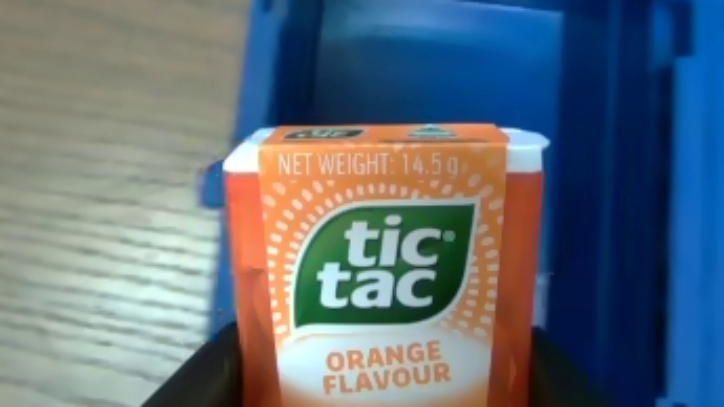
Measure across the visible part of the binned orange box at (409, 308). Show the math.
Real span ≈ 3.4 cm
Endpoints: (238, 308), (531, 308)
Span in pixels = 531 − 238 = 293 px
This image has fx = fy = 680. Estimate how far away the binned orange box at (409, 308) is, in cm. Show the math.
Depth = focal length × real span / span in pixels = 680 × 3.4 / 293 = 7.9 cm
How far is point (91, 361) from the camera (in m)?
0.201
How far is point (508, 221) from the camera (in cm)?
7.8
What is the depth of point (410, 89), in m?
0.220
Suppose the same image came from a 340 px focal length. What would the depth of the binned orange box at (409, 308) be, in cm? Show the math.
Depth = focal length × real span / span in pixels = 340 × 3.4 / 293 = 3.9 cm
